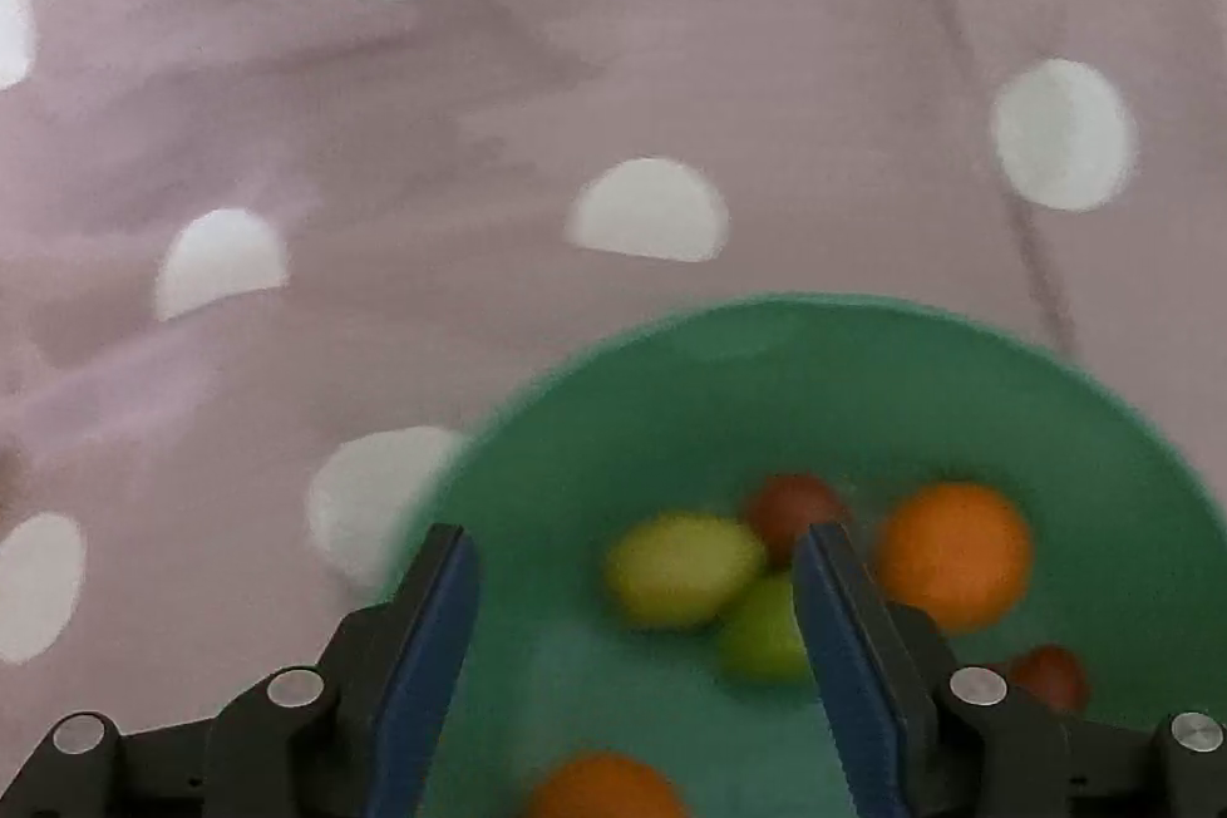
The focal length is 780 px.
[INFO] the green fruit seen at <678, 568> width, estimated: 4.4 centimeters
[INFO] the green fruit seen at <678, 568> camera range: 20.4 centimeters
